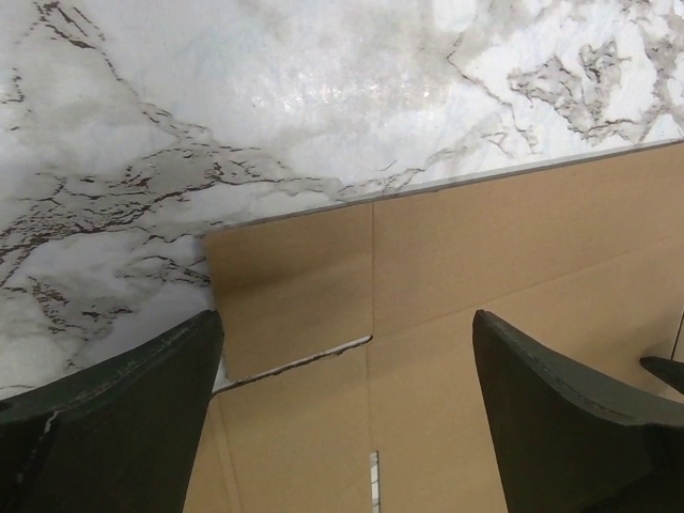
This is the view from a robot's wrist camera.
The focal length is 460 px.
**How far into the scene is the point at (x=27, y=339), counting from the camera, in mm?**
133

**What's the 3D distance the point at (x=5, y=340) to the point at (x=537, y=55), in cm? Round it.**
21

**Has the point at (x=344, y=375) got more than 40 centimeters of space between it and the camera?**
no

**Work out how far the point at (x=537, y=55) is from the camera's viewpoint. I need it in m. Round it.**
0.18

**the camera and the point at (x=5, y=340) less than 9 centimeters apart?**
no

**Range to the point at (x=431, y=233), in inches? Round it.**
7

